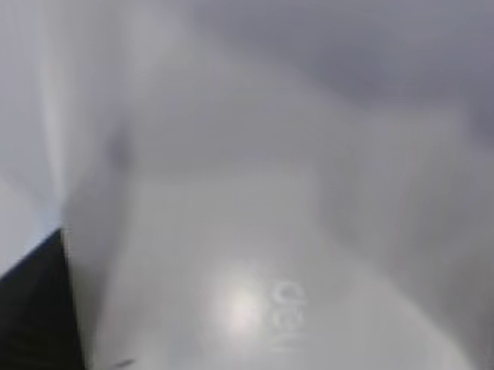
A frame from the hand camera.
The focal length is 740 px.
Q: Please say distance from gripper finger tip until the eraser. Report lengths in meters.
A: approximately 0.038 metres
